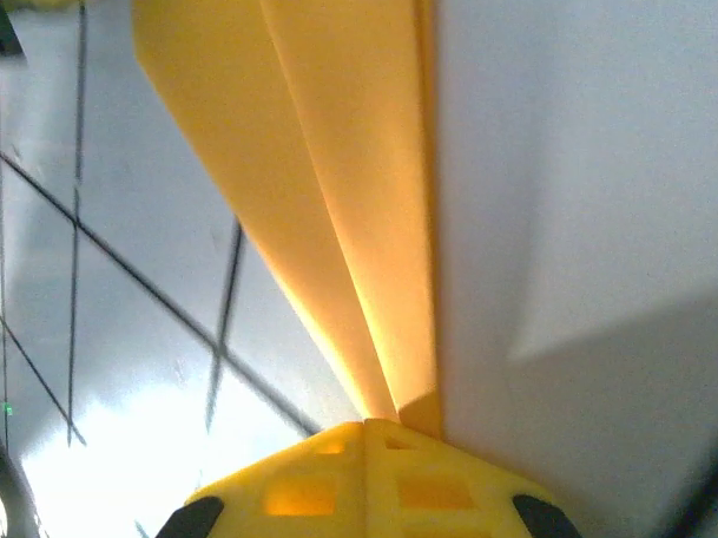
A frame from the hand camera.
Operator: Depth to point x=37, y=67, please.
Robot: 188 mm
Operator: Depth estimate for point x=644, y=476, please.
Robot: 64 mm
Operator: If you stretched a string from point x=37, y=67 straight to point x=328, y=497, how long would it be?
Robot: 208 mm
